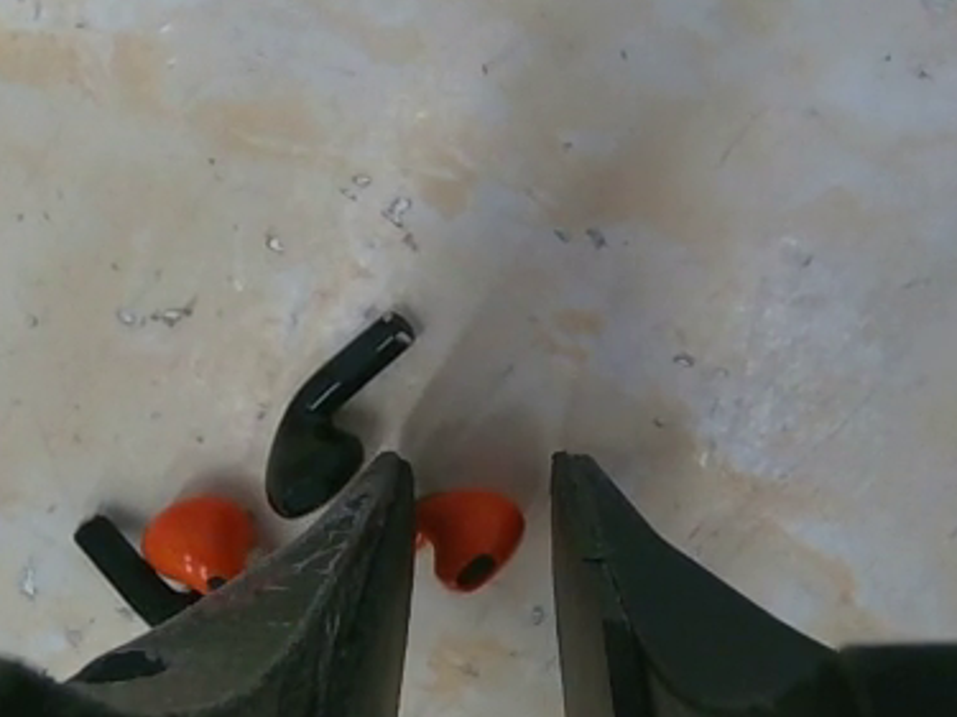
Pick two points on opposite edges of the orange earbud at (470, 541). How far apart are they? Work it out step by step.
Physical size ≈ 1.5 cm
Endpoints: (470, 491), (470, 590)
Size in the image = 590 − 491 = 99 px
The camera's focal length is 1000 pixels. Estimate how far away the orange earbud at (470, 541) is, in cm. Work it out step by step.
Distance = focal length × physical size / size in the image = 1000 × 1.5 / 99 = 15.2 cm
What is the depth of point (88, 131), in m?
0.143
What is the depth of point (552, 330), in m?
0.147
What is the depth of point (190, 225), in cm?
14.6
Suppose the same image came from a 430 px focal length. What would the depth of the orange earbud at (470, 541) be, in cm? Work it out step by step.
Distance = focal length × physical size / size in the image = 430 × 1.5 / 99 = 6.5 cm
